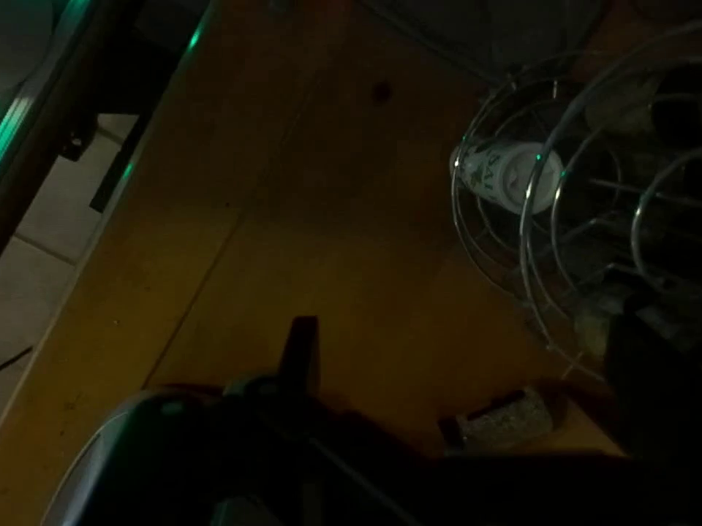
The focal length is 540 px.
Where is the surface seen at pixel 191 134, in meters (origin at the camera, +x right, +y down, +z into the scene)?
(-0.111, -0.090, 0.376)

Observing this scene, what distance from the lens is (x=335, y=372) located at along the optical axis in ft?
1.44

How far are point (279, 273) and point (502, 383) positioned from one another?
21.3cm

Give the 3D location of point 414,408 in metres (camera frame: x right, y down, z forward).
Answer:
(0.055, 0.125, 0.456)

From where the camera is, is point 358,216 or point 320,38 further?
point 358,216

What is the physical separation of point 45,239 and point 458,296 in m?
1.00

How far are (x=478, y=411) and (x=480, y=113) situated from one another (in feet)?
0.79

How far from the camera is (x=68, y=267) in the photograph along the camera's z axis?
114.4 centimetres

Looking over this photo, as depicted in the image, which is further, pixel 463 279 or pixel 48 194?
pixel 48 194

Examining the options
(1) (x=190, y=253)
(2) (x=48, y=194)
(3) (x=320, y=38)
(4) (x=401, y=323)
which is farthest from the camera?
(2) (x=48, y=194)

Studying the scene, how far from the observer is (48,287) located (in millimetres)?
1154

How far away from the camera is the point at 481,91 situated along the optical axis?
1.277 feet

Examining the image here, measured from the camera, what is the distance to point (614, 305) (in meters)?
0.26

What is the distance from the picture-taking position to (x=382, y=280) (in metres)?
0.42

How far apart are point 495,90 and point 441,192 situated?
0.08m

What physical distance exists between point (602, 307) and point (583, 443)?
0.23 metres

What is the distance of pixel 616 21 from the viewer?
38.4cm

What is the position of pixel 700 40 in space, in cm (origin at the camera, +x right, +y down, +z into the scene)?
(26.0, -16.6, 39.5)

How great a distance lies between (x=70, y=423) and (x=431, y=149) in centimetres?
35.3

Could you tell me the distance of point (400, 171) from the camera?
399mm

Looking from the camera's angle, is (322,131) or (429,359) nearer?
(322,131)

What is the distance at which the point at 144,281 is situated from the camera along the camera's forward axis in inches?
15.85

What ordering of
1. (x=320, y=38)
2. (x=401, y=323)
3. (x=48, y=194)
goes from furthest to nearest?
(x=48, y=194)
(x=401, y=323)
(x=320, y=38)
